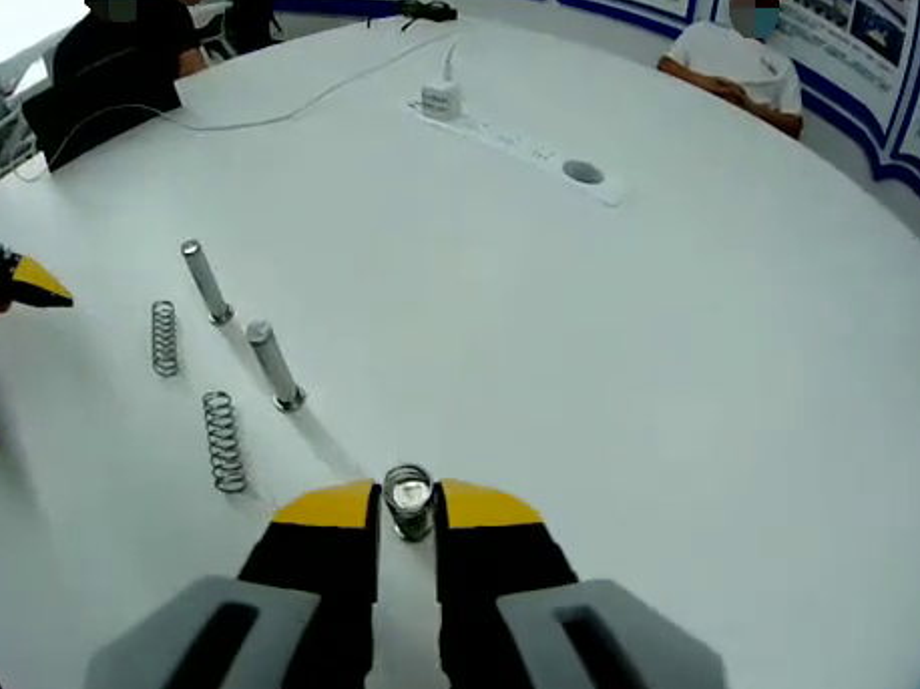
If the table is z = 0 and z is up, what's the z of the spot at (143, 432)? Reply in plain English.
The spot at (143, 432) is 0.0 centimeters above the table.
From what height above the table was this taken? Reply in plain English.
The camera is 19.0 centimeters above the table.
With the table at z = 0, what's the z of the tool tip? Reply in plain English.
To bring its tips level with the table, the hand must descend 5.7 centimeters.
